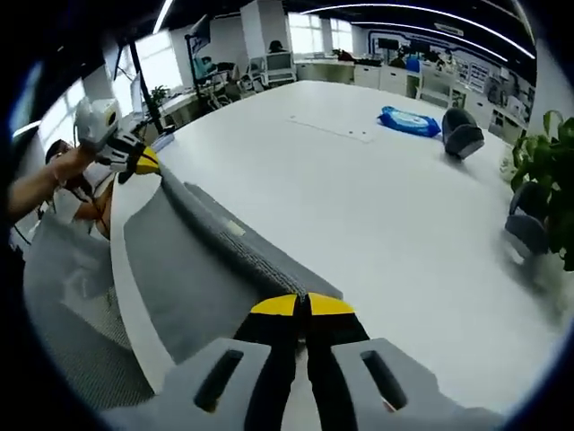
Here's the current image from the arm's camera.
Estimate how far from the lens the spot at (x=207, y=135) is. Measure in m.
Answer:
0.533
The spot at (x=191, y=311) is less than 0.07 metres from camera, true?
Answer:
nope
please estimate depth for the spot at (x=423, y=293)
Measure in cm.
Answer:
16.2
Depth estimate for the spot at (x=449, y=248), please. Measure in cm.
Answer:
19.0
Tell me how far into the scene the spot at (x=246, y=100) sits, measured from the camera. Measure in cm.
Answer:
80.4
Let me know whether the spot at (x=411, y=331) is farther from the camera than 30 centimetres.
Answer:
nope
